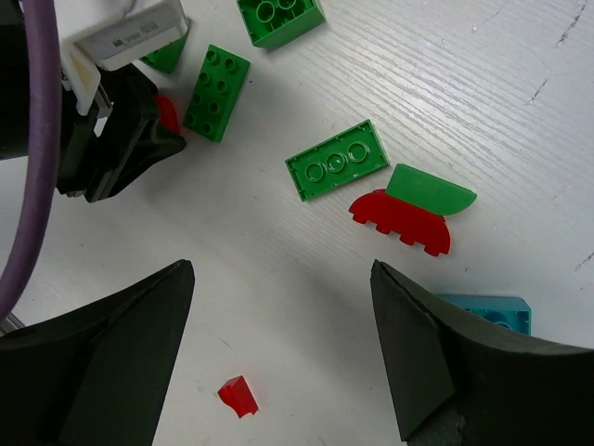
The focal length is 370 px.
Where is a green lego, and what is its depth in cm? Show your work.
Location: (354, 153)
Endpoints: (293, 179), (379, 142)
Span in the image = sqrt((379 - 293)^2 + (179 - 142)^2) = 94 px
Physical span ≈ 6.4 cm
Depth = focal length * physical span / span in the image = 370 * 6.4 / 94 = 25.2 cm
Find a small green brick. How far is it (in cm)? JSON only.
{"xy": [163, 59], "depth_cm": 27.0}
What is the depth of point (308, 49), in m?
0.249
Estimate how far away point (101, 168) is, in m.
0.209
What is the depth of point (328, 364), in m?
0.281
